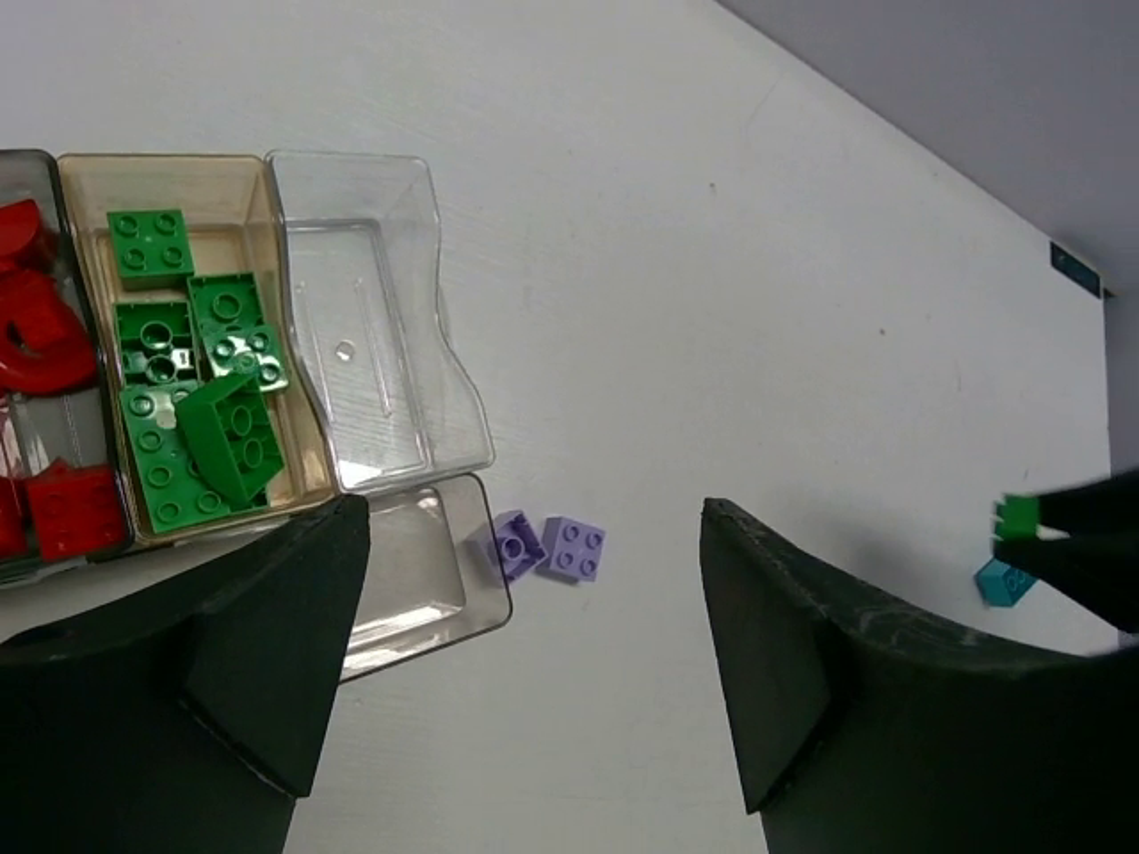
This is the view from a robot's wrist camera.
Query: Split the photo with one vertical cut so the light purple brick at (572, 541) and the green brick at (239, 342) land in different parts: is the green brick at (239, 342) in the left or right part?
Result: left
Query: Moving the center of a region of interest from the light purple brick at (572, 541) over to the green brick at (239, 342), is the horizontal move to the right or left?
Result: left
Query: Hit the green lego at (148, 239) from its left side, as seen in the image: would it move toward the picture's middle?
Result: yes
